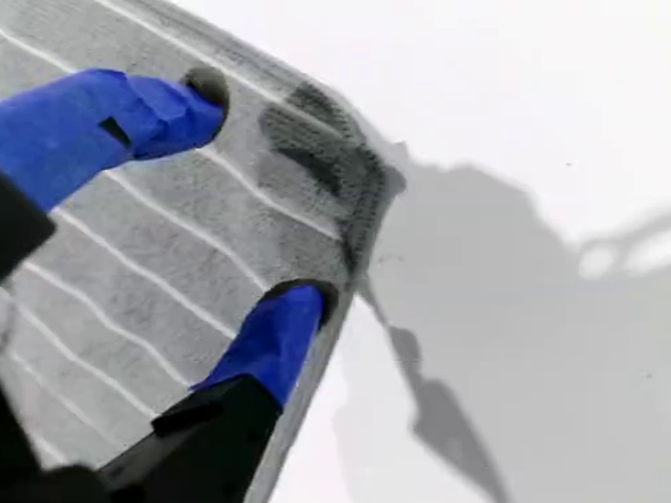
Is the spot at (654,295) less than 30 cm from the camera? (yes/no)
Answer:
yes
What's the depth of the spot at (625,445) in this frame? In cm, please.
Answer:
13.7 cm
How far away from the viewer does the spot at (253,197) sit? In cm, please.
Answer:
17.3 cm
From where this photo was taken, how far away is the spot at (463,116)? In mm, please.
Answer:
148 mm
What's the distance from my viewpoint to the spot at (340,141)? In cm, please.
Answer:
16.0 cm
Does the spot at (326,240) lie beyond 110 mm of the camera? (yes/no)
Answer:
yes
